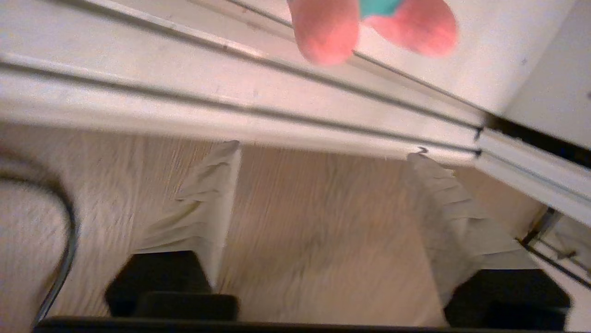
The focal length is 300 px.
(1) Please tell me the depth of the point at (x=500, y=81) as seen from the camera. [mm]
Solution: 516 millimeters.
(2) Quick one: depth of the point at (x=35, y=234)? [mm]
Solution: 294 millimeters.
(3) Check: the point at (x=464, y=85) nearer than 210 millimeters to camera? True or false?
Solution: False.
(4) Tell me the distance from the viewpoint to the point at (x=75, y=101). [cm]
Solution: 21.3 centimeters.
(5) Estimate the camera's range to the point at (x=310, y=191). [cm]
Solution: 52.2 centimeters.
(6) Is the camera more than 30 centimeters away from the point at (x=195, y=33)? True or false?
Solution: False.
